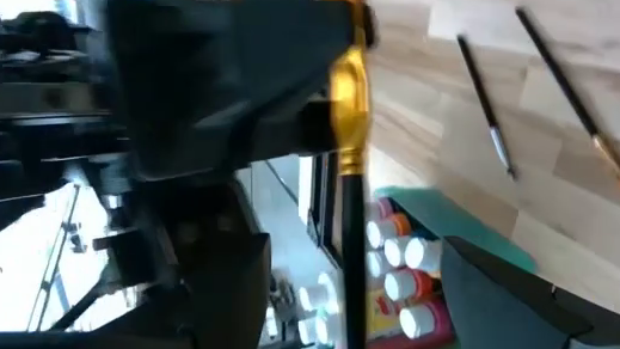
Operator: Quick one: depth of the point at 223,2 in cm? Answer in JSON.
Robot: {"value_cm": 11.6}
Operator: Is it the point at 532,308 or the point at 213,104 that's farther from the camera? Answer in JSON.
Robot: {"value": "point at 213,104"}
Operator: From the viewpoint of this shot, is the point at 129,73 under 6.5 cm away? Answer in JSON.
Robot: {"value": false}
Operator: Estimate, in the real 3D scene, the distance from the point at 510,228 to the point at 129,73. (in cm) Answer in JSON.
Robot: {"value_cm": 35.0}
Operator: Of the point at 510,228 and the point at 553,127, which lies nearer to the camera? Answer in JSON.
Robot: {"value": "point at 553,127"}
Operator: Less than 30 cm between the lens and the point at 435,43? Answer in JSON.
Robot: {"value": false}
